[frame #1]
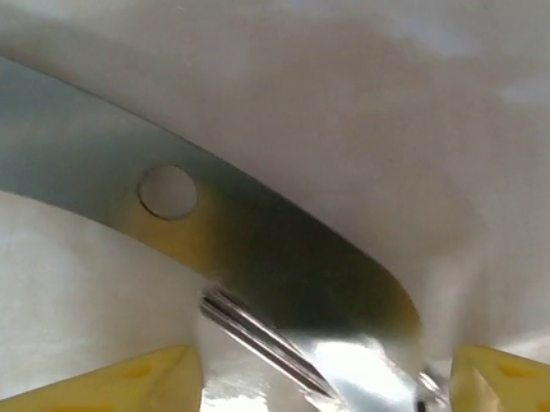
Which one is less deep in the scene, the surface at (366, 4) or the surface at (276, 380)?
The surface at (366, 4).
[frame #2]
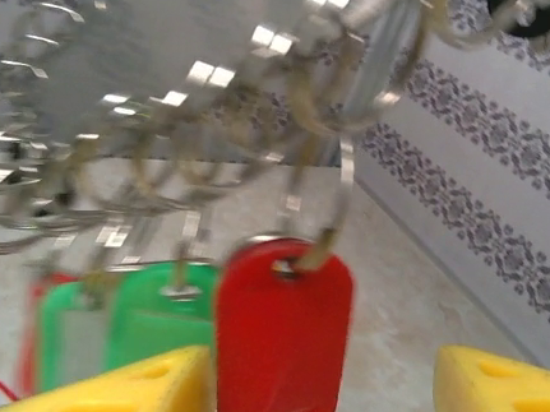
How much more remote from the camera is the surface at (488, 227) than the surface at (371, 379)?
7.6 inches.
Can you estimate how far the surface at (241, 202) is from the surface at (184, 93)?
25.5 inches.
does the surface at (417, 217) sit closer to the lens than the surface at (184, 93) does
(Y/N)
N.
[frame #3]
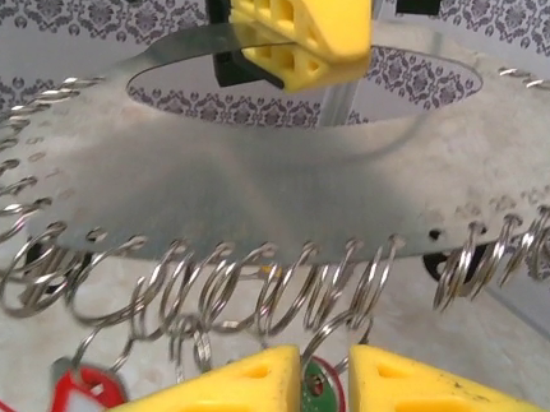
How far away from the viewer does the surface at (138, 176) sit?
5.0 inches.
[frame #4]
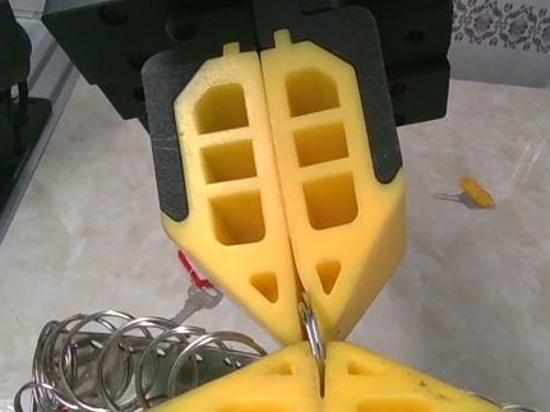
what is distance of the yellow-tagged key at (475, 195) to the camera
20.3 inches.
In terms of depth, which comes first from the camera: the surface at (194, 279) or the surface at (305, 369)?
The surface at (305, 369).
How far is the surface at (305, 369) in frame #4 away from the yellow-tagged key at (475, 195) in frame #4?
19.1 inches.
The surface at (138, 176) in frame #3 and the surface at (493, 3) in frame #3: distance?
27.3 inches.
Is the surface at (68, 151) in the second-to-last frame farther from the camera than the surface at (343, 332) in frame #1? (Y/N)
Y.
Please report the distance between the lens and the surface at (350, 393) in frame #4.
2.8 inches.
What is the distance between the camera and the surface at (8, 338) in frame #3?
16.8 inches.
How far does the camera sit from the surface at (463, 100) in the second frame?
29.2 inches.
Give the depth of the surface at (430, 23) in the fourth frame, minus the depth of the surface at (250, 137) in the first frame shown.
1.9 inches.
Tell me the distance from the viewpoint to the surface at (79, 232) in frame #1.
3.6 inches.
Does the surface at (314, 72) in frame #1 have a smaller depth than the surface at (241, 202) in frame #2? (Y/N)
Y.
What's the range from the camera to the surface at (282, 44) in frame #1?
3.2 inches.
